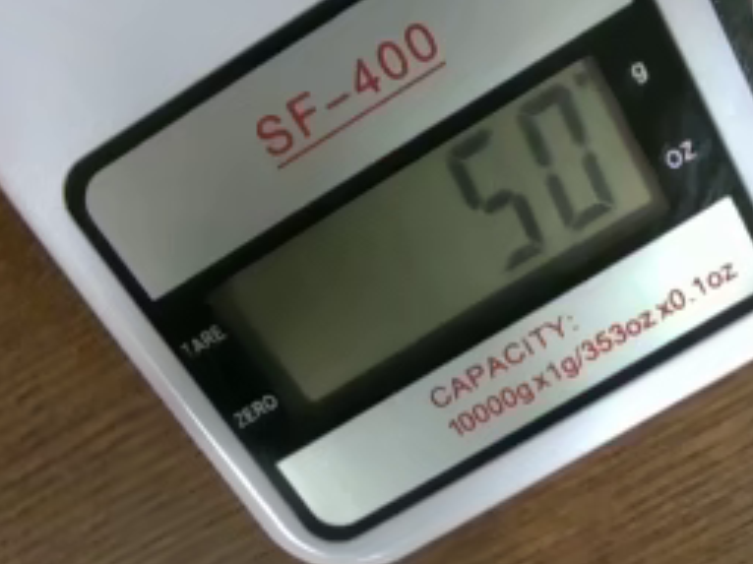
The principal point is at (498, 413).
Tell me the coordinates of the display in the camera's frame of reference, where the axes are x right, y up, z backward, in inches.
0.2, 1.0, -4.4
